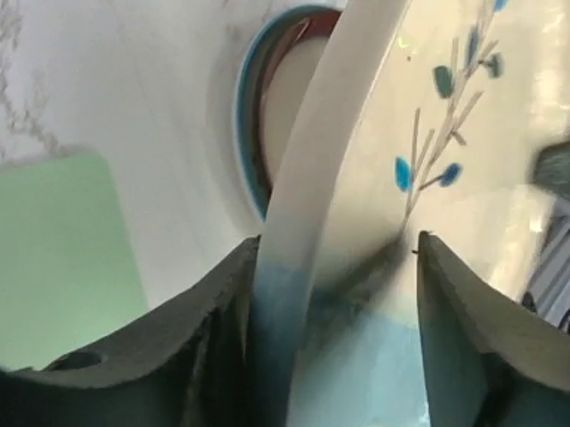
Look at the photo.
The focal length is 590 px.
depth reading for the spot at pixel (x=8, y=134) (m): 0.279
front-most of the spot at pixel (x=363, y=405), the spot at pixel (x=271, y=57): spot at pixel (x=363, y=405)
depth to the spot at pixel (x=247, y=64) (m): 0.355
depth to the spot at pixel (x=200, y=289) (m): 0.109
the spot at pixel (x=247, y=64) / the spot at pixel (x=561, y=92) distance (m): 0.188
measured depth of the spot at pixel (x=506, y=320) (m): 0.088
